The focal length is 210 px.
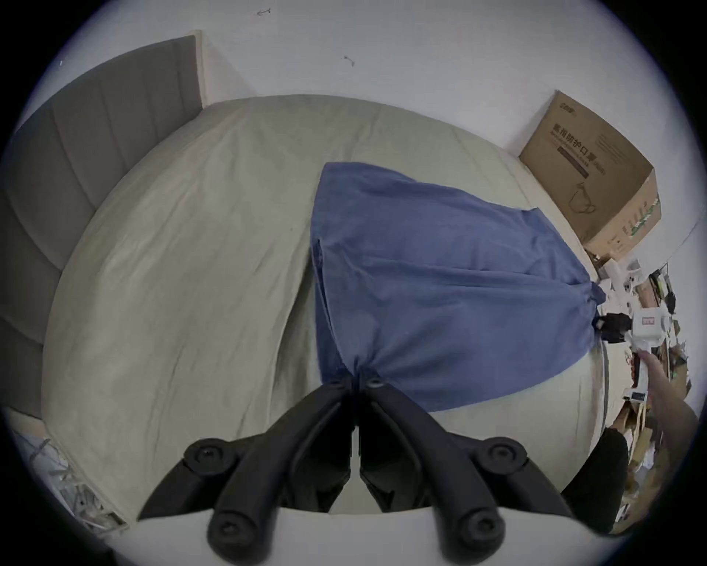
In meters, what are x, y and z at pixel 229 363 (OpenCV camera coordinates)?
(-0.115, 0.074, 0.163)

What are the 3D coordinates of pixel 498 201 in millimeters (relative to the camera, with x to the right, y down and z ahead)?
(335, -190, 386)

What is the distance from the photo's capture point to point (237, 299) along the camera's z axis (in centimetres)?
19.4

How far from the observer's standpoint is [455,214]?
314mm

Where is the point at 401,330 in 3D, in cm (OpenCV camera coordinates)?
(4.8, 4.7, 20.8)

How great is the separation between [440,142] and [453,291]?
511mm

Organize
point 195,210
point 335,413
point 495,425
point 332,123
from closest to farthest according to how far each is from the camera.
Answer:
1. point 335,413
2. point 495,425
3. point 195,210
4. point 332,123

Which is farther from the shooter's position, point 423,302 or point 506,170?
point 506,170

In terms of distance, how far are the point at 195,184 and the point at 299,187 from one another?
196 mm

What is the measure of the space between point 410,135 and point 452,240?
396 millimetres

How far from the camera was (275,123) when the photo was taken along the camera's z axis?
409 millimetres

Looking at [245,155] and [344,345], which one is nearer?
[344,345]

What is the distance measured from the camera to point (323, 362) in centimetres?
17.9

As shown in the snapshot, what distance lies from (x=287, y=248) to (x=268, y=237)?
0.099 ft

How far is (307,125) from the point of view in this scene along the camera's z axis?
1.354 feet

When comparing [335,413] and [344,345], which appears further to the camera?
[344,345]

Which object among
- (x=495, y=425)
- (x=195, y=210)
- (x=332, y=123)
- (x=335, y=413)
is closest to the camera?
(x=335, y=413)

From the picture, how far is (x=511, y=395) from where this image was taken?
18.7 cm

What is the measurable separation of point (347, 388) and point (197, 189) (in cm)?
37.2

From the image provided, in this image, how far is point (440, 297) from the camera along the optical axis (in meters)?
0.234

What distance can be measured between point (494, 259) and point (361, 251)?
0.737 feet

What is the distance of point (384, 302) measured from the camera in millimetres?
220

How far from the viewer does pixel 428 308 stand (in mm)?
225
